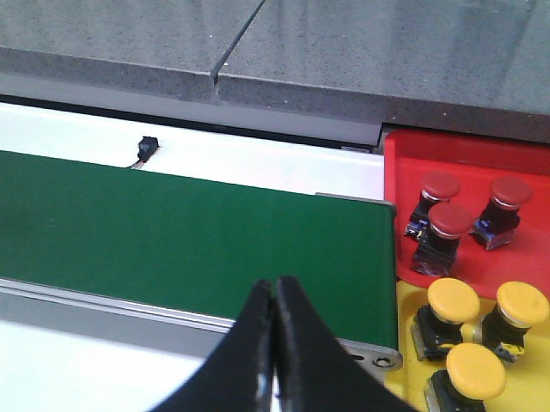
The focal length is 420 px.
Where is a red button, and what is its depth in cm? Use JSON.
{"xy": [440, 184], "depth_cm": 41.8}
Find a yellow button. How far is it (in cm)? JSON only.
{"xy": [474, 368], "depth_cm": 28.4}
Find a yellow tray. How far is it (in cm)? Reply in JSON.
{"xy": [526, 394], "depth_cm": 34.4}
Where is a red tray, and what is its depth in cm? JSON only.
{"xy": [413, 152], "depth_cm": 56.7}
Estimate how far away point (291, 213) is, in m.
0.398
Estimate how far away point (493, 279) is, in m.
0.425
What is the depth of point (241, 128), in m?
0.611
